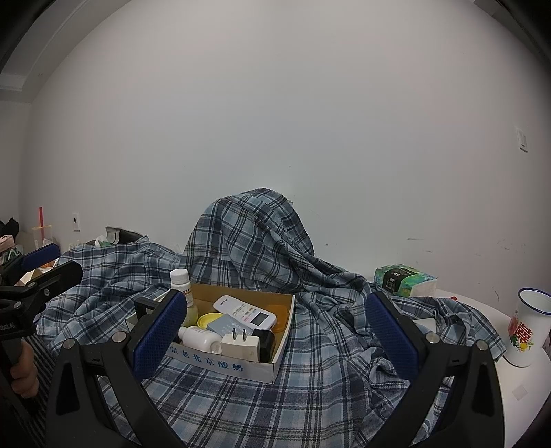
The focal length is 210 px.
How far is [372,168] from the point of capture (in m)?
0.504

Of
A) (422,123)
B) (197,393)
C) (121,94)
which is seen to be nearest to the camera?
(197,393)

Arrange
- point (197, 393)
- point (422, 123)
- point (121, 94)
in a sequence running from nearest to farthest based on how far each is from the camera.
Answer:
point (197, 393) → point (422, 123) → point (121, 94)

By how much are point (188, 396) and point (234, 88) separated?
702 millimetres

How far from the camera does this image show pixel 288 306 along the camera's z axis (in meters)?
0.379

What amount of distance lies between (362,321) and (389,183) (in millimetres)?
381

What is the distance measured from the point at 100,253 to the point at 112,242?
0.192m

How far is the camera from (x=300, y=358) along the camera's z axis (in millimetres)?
257

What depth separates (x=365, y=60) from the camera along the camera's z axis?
439mm

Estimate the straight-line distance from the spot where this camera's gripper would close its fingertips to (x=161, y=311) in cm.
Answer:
7.1

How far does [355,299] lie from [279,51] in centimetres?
69.4

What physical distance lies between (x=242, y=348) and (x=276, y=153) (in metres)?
0.467

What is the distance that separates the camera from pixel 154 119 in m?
0.569

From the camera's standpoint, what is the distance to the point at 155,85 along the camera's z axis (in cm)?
54.6

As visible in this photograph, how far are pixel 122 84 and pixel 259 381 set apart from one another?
1090 millimetres

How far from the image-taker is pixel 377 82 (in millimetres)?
451

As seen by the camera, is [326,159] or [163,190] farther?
[163,190]

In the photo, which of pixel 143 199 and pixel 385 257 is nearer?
pixel 385 257

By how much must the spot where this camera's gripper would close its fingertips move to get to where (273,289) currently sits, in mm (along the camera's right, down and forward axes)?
(-4, 88, 302)

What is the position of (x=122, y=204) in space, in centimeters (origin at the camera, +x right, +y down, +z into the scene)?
(-57.0, -9.6, 63.9)

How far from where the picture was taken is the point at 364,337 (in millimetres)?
284

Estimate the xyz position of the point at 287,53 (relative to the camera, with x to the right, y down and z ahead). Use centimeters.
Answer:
(3.8, -52.9, 47.2)

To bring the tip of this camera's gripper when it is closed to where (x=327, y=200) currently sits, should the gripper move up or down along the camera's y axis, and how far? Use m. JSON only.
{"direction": "up", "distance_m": 0.115}

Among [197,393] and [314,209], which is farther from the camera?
[314,209]

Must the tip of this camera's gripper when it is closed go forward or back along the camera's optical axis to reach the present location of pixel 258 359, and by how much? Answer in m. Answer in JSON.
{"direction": "forward", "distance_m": 0.099}

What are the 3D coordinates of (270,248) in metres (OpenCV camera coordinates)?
(-0.010, 0.038, 0.433)

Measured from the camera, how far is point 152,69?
1.757 ft
